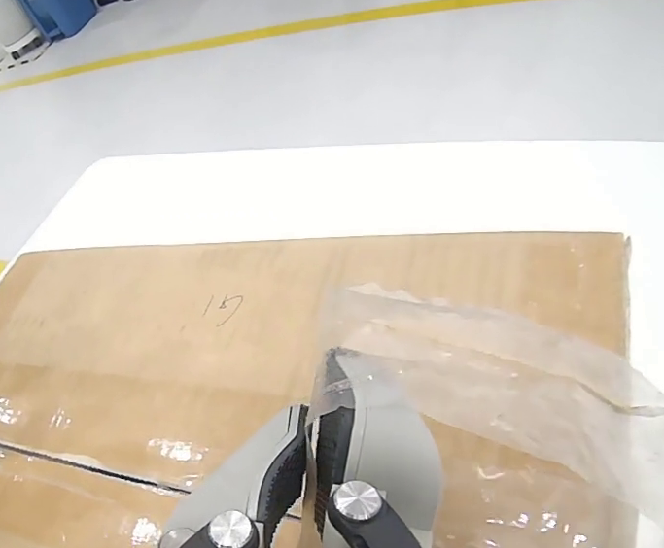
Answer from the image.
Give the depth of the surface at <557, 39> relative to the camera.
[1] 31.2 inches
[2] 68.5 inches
2
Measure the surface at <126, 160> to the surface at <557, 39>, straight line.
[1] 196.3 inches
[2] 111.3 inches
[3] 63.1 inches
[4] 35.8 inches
3
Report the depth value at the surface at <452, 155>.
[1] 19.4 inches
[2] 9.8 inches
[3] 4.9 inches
1
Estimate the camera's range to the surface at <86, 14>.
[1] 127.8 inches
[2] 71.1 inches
1
